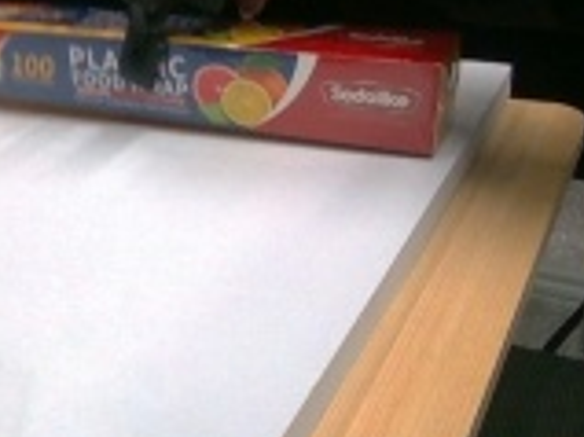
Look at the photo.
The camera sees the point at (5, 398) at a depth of 29.7 cm.
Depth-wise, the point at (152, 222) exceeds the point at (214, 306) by 6.2 cm.
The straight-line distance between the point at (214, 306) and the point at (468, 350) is 10.5 cm.
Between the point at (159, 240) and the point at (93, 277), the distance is 4.1 cm.
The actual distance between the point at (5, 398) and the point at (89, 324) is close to 5.1 cm.
